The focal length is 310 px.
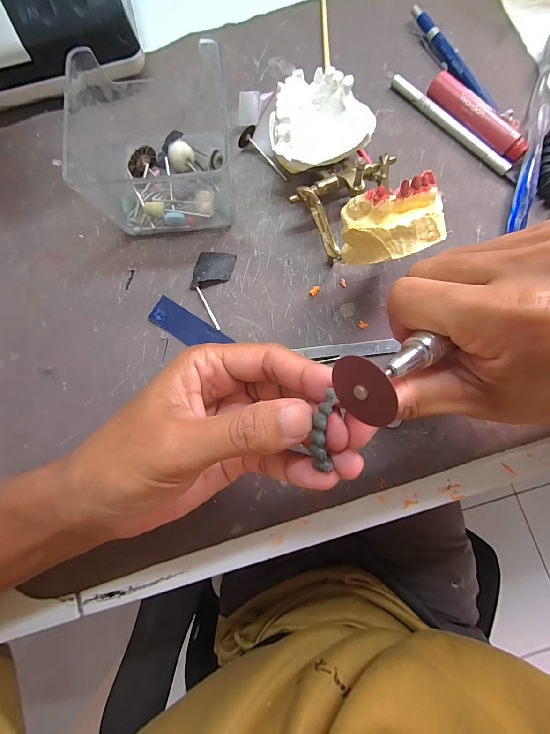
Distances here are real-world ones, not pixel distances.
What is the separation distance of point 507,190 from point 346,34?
0.19 m

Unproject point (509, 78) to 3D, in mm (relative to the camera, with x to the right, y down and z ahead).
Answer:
(189, -233, 253)

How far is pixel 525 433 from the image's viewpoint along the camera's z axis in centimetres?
20.8

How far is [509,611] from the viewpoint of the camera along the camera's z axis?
925mm

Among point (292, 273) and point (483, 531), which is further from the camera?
point (483, 531)

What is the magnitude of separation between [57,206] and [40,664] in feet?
2.26

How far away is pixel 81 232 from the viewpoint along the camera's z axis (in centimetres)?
24.0

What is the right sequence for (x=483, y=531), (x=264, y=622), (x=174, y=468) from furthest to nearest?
(x=483, y=531)
(x=264, y=622)
(x=174, y=468)

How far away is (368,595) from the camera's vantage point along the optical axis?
380 mm

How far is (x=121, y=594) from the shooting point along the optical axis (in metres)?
0.20

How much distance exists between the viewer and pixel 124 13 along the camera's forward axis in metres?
0.22

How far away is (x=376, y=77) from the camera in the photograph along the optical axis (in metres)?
0.26

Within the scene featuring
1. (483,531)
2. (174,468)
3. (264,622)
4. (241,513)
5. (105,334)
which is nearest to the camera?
(174,468)

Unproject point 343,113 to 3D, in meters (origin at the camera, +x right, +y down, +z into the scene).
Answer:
(0.047, -0.175, 0.216)

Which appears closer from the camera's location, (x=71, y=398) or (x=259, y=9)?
(x=71, y=398)

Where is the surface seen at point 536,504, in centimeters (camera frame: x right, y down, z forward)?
(73.9, 38.8, 88.7)

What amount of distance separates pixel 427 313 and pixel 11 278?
288mm

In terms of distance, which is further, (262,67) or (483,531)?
(483,531)

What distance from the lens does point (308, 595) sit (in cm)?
39.5

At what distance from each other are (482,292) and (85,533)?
0.20 meters

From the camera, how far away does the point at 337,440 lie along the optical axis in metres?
0.12

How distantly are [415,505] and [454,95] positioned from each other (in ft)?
0.98

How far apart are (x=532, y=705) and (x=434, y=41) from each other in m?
0.47
